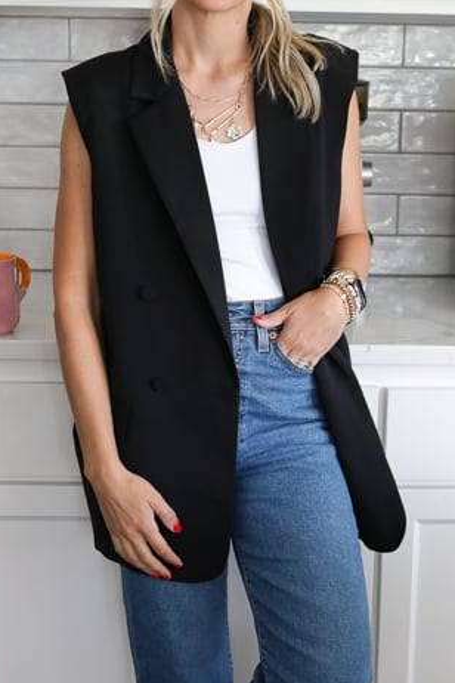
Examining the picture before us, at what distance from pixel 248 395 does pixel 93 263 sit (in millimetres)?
280

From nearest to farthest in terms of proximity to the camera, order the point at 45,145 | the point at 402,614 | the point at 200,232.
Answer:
the point at 200,232 < the point at 402,614 < the point at 45,145

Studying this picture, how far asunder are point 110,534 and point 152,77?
614mm

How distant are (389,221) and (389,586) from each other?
0.82 metres

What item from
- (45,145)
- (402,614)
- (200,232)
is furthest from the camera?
(45,145)

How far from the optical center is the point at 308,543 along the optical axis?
1.74 meters

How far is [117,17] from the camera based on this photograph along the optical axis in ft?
8.26

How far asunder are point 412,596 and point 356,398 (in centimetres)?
43

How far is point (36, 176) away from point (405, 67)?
735mm

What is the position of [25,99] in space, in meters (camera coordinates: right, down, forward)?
(-0.38, -0.45, 2.54)

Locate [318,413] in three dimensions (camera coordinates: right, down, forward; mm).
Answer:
(125, 99, 1812)

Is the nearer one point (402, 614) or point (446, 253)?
point (402, 614)

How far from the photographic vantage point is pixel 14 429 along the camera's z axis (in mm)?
2039

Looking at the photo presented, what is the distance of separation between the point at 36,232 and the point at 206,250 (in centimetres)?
93

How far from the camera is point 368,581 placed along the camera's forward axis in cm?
208

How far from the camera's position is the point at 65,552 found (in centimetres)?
208

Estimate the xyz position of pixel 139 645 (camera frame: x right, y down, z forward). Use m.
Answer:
(-0.13, 0.44, 1.87)

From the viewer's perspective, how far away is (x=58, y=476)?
205 cm

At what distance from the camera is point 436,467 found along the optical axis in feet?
6.69

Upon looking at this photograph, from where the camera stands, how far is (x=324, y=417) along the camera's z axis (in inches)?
71.4

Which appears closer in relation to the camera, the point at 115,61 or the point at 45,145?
the point at 115,61

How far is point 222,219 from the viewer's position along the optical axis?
178cm

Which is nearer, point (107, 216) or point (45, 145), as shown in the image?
point (107, 216)
